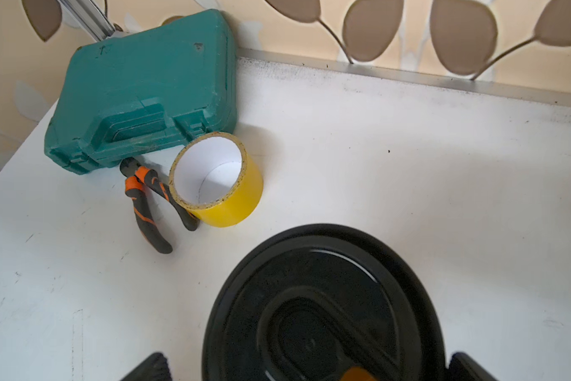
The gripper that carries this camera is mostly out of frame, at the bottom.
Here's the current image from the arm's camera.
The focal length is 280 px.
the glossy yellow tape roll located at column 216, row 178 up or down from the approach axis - down
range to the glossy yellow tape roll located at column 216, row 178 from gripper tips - 29.1 centimetres
